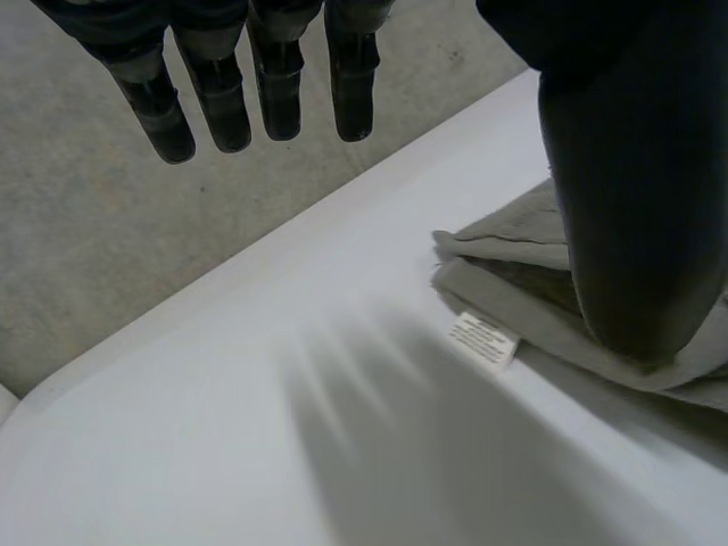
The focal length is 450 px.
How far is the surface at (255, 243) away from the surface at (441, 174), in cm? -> 28.3 centimeters
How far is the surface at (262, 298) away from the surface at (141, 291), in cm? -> 25.0 centimeters
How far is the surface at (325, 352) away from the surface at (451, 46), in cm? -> 54.2 centimeters
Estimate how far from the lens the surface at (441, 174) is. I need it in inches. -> 19.9 inches
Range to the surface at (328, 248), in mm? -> 490 millimeters
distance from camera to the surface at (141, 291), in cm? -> 61.4 centimeters
